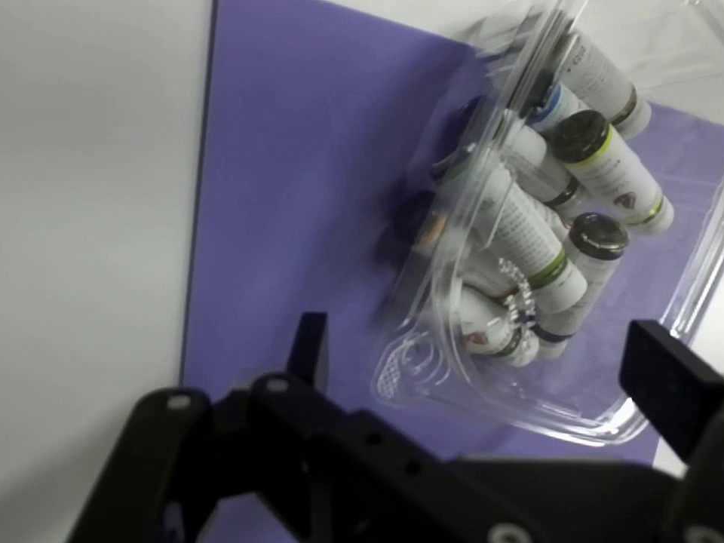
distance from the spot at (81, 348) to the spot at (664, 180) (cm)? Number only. 31.1
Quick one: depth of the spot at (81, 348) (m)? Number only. 0.188
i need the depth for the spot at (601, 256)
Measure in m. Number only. 0.229
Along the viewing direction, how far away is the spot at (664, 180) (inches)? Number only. 12.6
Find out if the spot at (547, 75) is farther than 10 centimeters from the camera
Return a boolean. True
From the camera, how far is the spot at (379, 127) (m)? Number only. 0.224
